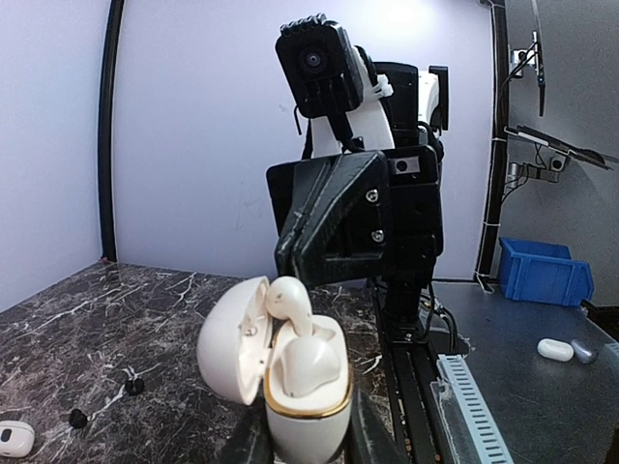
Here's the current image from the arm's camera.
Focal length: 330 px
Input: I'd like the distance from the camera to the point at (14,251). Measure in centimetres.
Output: 52.3 centimetres
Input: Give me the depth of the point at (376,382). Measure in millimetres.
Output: 404 millimetres
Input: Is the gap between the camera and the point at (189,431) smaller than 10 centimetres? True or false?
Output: true
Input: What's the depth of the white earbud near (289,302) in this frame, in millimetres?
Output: 96 millimetres
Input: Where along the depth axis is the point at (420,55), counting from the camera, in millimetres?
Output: 661 millimetres
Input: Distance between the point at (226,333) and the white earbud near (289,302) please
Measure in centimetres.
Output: 2.5 centimetres
